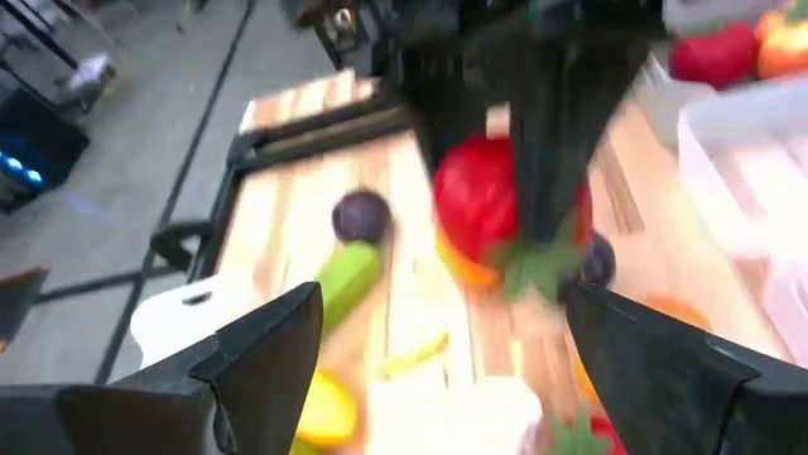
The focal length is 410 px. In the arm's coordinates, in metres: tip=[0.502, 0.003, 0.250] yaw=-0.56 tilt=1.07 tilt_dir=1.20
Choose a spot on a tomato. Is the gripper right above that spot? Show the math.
Tomato: at (486, 204)
Where the gripper would land: below the picture
Gap right in the picture ≈ 0.013 m
Gap up in the picture ≈ 0.047 m
Picture right, in the arm's axes = (cos(yaw), sin(yaw)) = (cos(-0.56), sin(-0.56)) = (0.847, -0.531)
Picture up, in the arm's axes = (-sin(yaw), cos(yaw)) = (0.531, 0.847)
Move = gap right × picture right + gap up × picture up = 0.013 × (0.847, -0.531) + 0.047 × (0.531, 0.847) = (0.036, 0.033) m
Goal = tip + move = (0.502, 0.003) + (0.036, 0.033) = (0.538, 0.036) m
Distance to move = √(0.036² + 0.033²) = 0.049 m
Lined up (within 0.02 m)? 0.049 ≥ 0.02, so no
